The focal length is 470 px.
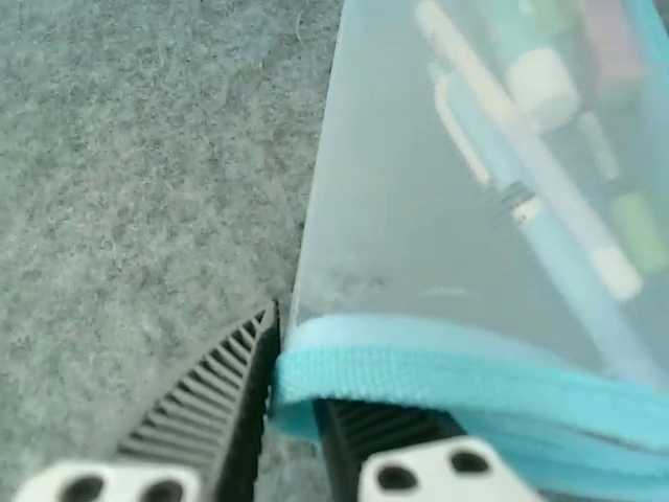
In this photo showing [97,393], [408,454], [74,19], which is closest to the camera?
[408,454]

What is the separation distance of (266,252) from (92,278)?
67 mm

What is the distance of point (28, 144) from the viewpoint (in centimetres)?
19.4

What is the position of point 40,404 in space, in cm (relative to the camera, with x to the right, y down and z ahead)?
(-10.5, 5.3, 16.9)

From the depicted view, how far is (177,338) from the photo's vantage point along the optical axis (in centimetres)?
16.9

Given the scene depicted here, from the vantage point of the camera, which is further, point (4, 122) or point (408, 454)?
point (4, 122)

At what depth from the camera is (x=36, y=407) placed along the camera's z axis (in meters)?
0.169

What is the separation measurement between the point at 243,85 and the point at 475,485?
167mm

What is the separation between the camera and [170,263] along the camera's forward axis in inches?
6.91

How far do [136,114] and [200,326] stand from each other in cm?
9.1

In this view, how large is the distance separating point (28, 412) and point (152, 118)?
11.9cm

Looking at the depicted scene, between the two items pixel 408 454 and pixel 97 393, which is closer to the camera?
pixel 408 454

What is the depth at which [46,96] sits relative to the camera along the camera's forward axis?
0.652ft

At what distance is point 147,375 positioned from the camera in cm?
16.7

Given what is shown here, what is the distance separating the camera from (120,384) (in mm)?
168

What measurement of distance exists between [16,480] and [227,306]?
3.73 inches

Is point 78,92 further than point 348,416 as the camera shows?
Yes

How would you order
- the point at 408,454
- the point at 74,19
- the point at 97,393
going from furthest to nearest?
the point at 74,19
the point at 97,393
the point at 408,454

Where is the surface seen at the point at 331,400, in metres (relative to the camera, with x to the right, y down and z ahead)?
(0.000, 0.029, 0.094)

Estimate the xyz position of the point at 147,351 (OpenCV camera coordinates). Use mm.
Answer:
(-67, 35, 169)

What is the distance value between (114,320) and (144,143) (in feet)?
0.229

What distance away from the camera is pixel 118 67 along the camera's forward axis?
19.8cm

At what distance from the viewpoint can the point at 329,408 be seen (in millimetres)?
92
